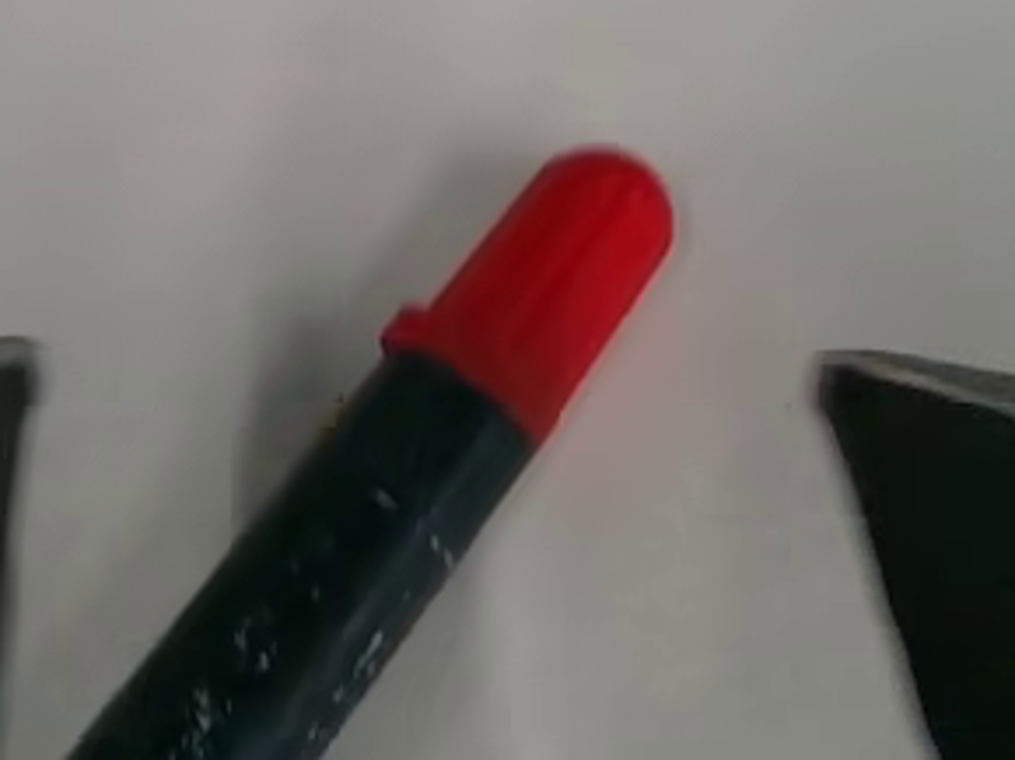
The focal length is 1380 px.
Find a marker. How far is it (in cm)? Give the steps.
Pixel: (215, 733)
Edge pixels: (256, 521), (404, 633)
Size in pixels = √((404 - 256)² + (633 - 521)²) = 186 px
Physical size ≈ 1.8 cm
Depth = focal length · physical size / size in pixels = 1380 · 1.8 / 186 = 13.4 cm
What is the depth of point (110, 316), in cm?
16.6
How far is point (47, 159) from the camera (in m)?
0.17
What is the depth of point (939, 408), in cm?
8.6
